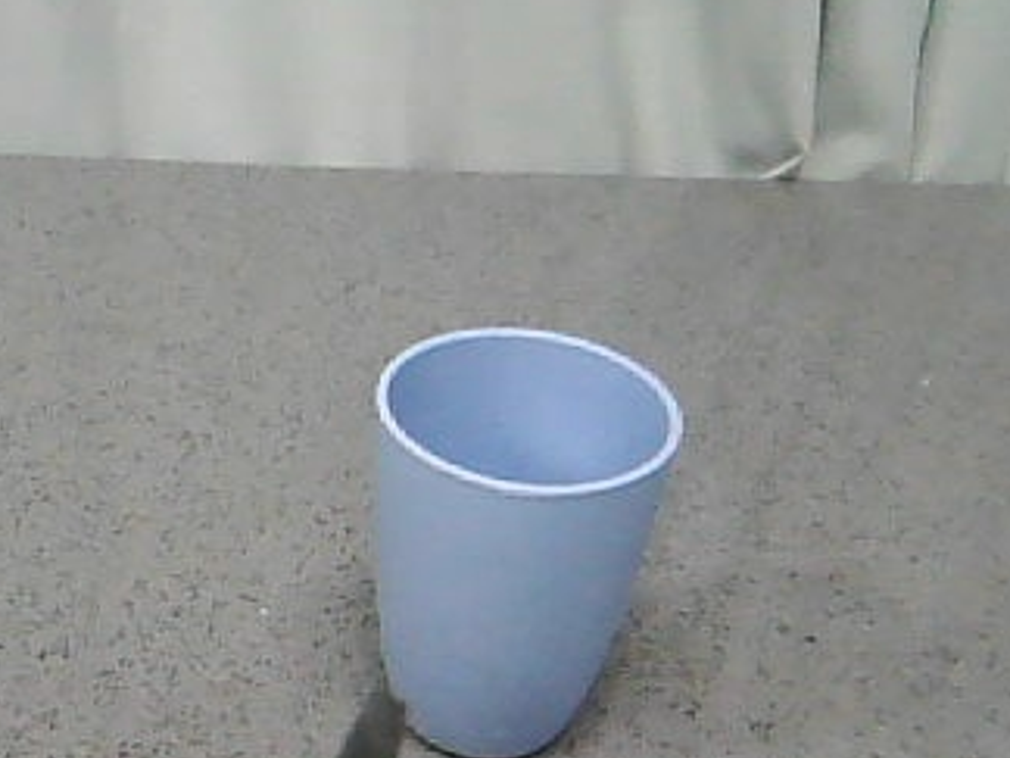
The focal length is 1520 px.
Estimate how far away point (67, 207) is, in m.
0.712
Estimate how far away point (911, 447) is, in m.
0.585
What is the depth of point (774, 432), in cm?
59.0
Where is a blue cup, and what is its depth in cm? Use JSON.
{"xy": [528, 444], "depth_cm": 44.3}
